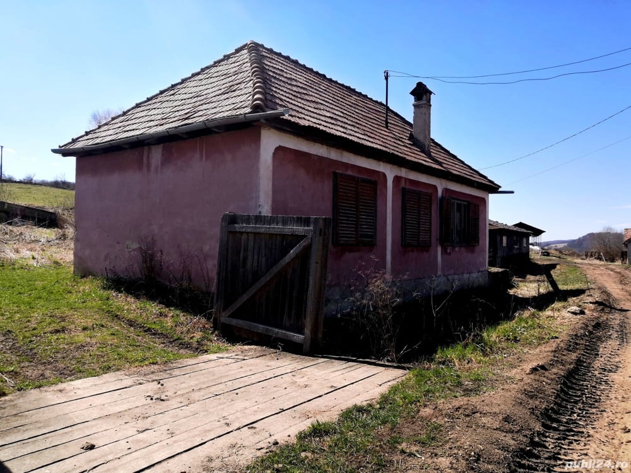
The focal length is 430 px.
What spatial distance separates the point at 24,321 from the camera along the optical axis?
18.7 ft

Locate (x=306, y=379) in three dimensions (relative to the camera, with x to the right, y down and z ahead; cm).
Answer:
(-8, 139, 412)

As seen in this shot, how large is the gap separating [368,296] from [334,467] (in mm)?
5502

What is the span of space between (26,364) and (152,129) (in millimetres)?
5108

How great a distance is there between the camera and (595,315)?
28.8 feet

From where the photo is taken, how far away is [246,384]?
3941 mm

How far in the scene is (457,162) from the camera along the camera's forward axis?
46.4 ft

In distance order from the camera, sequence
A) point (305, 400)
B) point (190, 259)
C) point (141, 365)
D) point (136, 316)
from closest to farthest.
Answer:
point (305, 400)
point (141, 365)
point (136, 316)
point (190, 259)

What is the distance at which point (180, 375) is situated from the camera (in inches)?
164

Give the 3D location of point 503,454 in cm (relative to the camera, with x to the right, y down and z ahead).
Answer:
(112, 130, 255)

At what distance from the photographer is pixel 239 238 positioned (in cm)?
598

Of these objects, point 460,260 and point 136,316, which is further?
point 460,260

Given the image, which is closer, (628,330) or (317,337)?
(317,337)

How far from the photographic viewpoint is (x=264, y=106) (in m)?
6.64

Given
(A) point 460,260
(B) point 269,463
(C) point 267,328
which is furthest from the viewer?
(A) point 460,260

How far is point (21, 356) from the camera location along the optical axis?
448 cm

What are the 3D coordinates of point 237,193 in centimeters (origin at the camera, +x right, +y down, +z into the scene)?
(-127, -70, 696)

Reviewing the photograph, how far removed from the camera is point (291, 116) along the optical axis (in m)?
7.18

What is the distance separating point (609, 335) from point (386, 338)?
435cm

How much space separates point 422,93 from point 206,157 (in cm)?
780

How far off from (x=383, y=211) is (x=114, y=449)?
759cm

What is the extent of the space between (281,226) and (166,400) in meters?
2.60
